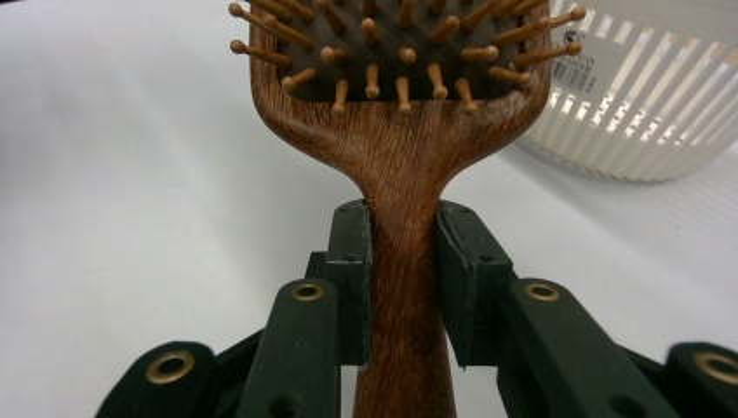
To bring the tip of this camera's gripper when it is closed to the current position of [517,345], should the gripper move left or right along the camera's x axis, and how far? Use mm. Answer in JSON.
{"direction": "right", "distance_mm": 17}

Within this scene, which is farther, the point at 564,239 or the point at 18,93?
the point at 18,93

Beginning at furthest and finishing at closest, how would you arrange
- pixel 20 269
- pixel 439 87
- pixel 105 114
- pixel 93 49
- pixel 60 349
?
pixel 93 49 → pixel 105 114 → pixel 20 269 → pixel 60 349 → pixel 439 87

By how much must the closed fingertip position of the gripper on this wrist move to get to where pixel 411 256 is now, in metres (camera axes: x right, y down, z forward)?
(0.001, 0.002, -0.027)

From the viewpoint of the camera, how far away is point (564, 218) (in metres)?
0.199

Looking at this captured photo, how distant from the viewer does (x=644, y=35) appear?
158mm

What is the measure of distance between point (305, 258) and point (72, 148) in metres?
0.167

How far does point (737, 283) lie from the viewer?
176 millimetres

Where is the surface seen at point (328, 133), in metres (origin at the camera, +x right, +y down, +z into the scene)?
(-0.009, -0.018, 0.088)

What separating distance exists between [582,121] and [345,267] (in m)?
0.183

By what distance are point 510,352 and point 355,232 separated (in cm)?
3.7

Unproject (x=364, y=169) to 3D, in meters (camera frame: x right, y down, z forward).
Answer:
(-0.001, -0.009, 0.087)

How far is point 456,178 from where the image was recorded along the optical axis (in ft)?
0.712

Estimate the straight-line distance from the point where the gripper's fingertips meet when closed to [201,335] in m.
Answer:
0.100

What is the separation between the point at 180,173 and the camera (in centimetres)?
21.5

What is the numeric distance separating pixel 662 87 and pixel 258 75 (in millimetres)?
180

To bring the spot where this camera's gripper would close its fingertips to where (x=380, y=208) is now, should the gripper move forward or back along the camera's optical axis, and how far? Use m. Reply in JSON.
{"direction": "back", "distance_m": 0.025}

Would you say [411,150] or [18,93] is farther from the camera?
[18,93]

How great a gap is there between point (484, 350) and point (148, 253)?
16.7cm

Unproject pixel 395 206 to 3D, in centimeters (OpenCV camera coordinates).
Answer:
(0.7, -0.1, 8.6)

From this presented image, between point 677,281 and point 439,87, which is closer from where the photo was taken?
point 439,87

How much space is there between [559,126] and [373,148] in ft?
0.543

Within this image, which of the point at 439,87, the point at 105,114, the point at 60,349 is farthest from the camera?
the point at 105,114

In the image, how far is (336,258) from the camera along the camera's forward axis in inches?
2.83

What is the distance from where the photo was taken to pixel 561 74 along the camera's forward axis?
0.630 feet

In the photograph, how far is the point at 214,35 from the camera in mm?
318

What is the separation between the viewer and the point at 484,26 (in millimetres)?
86
